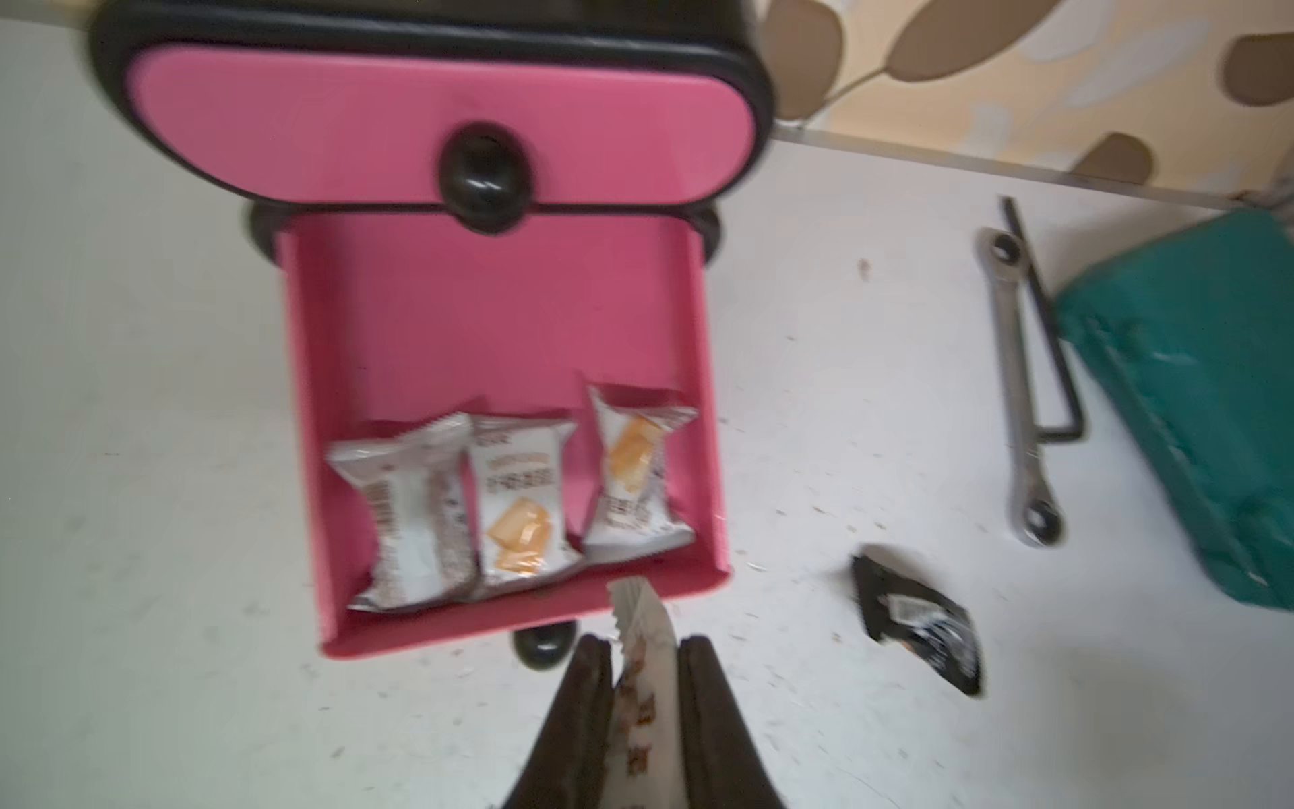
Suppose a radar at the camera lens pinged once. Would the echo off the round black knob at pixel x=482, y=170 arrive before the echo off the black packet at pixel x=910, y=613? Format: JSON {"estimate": "yes"}
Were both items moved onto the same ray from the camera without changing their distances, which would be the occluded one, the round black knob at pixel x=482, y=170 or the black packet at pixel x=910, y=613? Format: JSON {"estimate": "the black packet"}
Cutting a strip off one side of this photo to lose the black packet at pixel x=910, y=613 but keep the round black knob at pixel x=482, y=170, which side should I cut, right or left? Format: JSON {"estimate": "right"}
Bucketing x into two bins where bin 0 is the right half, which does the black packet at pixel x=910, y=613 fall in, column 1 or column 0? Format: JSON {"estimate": "column 0"}
